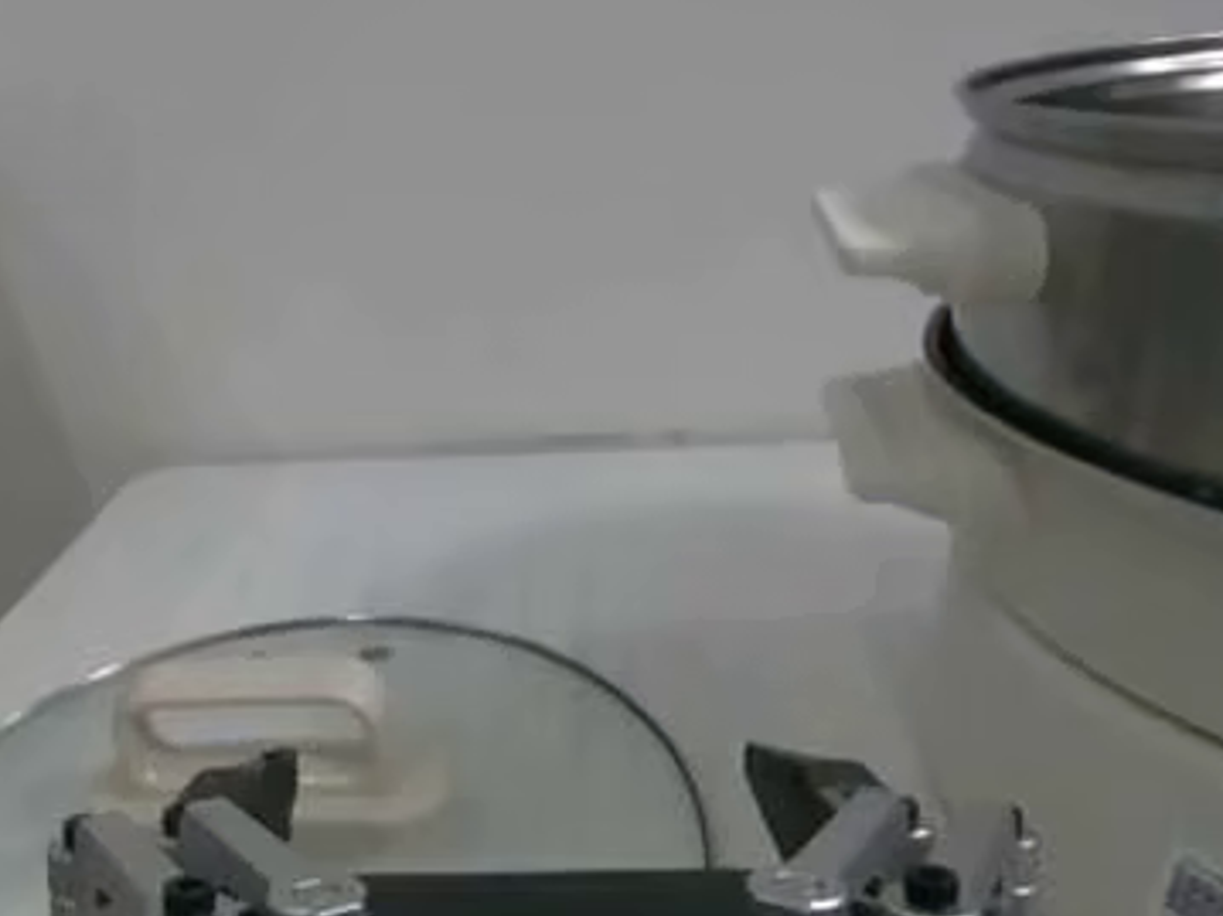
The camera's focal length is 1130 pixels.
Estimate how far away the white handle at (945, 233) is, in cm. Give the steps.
Actual size ≈ 4.9 cm
Endpoints: (826, 233), (1044, 233)
Size in the image = 1044 − 826 = 218 px
Distance from the camera = focal length × actual size ÷ size in the image = 1130 × 4.9 ÷ 218 = 25.4 cm
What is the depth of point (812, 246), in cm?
61.5
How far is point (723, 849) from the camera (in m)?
0.36
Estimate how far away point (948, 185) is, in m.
0.28
